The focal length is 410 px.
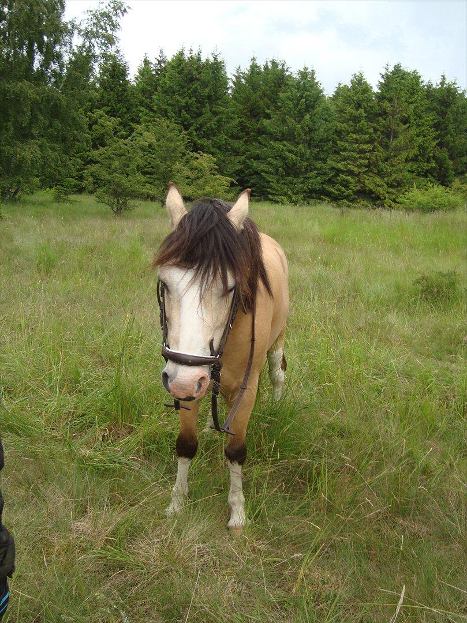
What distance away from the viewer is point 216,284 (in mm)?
1928

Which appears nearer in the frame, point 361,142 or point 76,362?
point 76,362

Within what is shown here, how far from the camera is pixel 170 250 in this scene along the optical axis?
198cm

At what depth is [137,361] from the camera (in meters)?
3.58

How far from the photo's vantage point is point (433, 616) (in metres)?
1.83

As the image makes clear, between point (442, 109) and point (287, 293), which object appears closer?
point (287, 293)

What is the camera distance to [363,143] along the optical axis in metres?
28.6

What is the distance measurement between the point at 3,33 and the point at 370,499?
18442mm

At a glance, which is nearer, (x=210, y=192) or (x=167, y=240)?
(x=167, y=240)

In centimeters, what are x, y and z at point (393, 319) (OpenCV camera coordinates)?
(198, 10, 502)

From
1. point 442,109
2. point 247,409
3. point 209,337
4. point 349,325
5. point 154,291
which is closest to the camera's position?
point 209,337

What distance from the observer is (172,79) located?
84.3 ft

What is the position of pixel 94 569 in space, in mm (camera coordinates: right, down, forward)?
(-646, 1200, 1885)

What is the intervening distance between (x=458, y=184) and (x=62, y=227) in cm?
2672

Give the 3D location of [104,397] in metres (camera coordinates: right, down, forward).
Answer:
(-0.98, 0.66, 3.10)

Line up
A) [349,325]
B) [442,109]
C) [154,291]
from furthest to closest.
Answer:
[442,109] → [154,291] → [349,325]

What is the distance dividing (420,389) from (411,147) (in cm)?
3073

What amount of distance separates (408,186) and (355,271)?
24.7 m

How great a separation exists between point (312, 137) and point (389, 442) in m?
28.7

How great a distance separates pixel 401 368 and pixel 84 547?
10.4 feet

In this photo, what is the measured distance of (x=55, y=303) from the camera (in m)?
4.65

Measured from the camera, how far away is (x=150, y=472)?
2619 mm

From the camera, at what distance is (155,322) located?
14.4 feet
